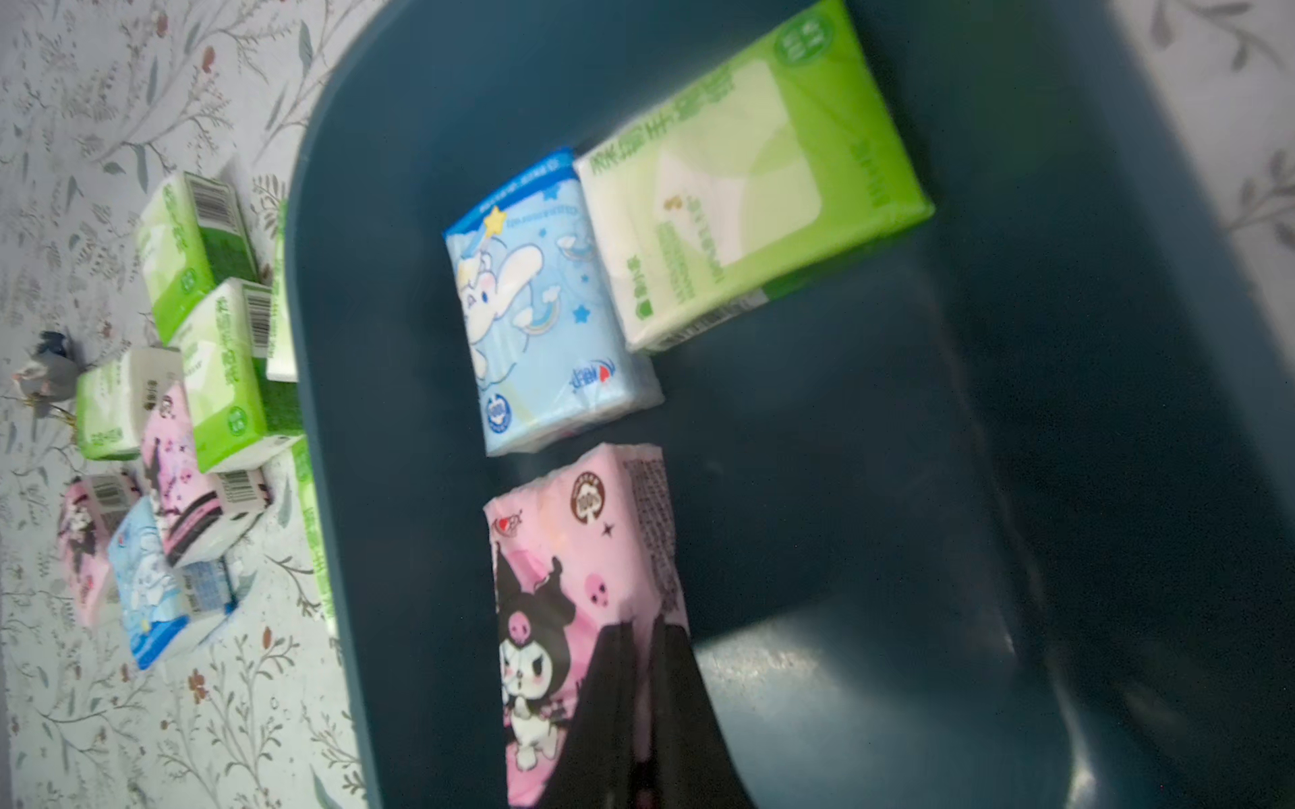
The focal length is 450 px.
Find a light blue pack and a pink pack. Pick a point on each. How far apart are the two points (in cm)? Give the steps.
Light blue pack: at (560, 377), depth ≈ 12.3 cm
Pink pack: at (582, 529), depth ≈ 9.6 cm
Offset across the image ≈ 3.3 cm
Depth offset = 12.3 − 9.6 = 2.7 cm
Total distance = √(offset across the image² + depth offset²) = √(3.3² + 2.7²) = 4.3 cm
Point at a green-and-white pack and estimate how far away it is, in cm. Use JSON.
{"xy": [757, 175], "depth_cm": 10.2}
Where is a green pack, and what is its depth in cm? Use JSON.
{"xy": [191, 237], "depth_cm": 22.8}
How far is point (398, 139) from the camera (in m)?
0.129
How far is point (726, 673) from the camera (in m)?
0.132
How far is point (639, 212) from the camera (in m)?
0.114
